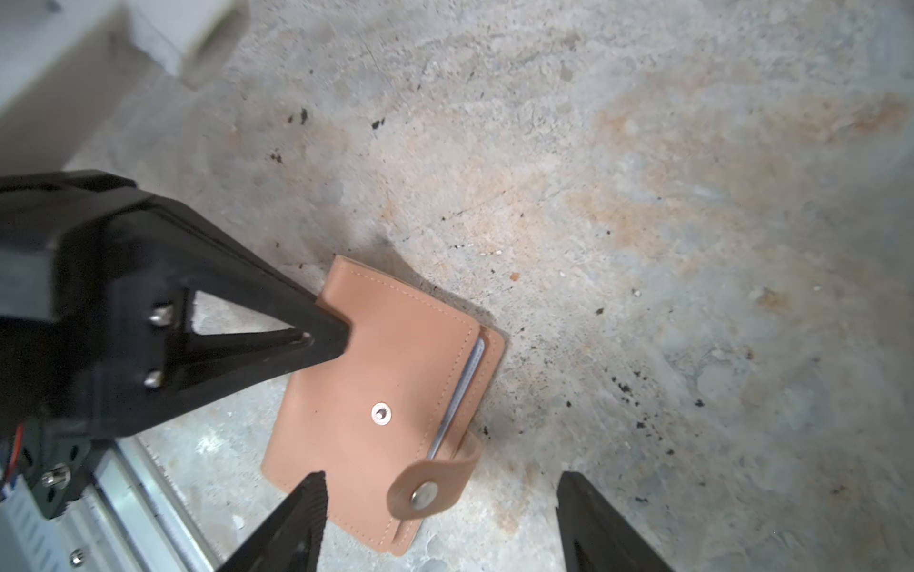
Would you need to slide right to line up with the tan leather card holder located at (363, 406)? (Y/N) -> N
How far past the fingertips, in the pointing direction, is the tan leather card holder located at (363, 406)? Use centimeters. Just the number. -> 4.5
